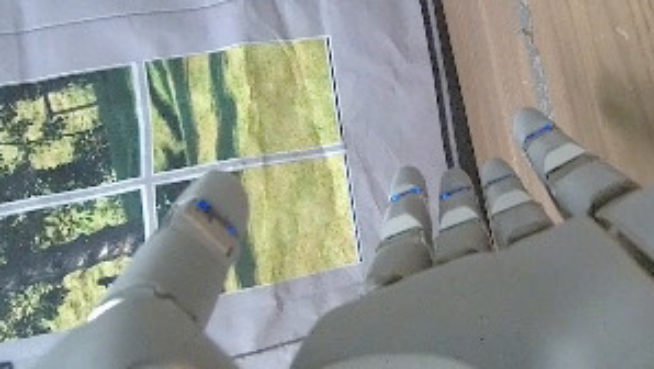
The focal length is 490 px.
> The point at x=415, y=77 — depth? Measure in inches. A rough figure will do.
21 in.
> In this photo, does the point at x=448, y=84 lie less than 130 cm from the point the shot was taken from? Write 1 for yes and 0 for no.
1
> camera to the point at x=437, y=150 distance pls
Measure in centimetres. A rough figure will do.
Estimated at 53 cm.
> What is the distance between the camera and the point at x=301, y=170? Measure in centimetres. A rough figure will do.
Estimated at 53 cm.
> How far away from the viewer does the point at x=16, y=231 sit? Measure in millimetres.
The point at x=16, y=231 sits about 558 mm away.
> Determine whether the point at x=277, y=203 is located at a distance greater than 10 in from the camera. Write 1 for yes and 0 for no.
1
